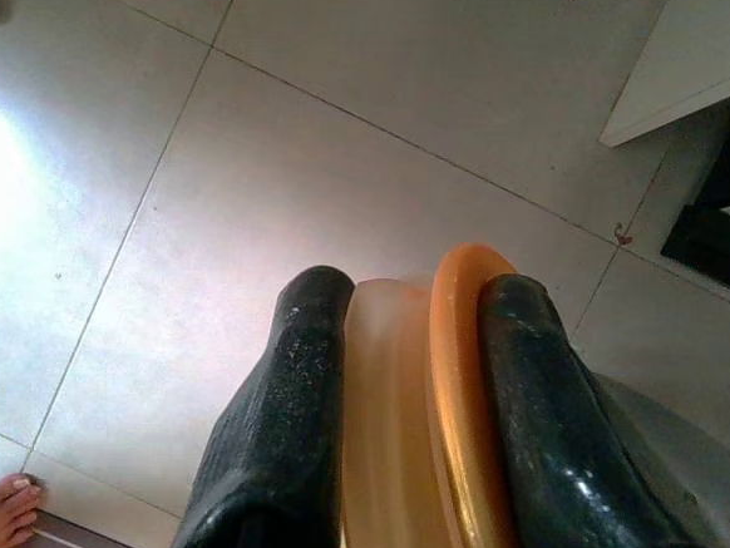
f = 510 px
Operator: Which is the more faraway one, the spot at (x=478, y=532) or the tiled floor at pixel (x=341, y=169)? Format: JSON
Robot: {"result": "tiled floor at pixel (x=341, y=169)"}
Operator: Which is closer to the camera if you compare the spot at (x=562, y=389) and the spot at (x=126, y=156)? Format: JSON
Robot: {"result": "spot at (x=562, y=389)"}
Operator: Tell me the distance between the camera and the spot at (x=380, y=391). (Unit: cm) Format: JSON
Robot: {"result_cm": 8}
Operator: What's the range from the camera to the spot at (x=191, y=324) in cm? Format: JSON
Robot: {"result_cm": 71}
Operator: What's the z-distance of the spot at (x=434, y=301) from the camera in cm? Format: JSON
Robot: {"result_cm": 9}
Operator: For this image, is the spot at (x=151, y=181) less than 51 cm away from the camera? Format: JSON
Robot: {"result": false}
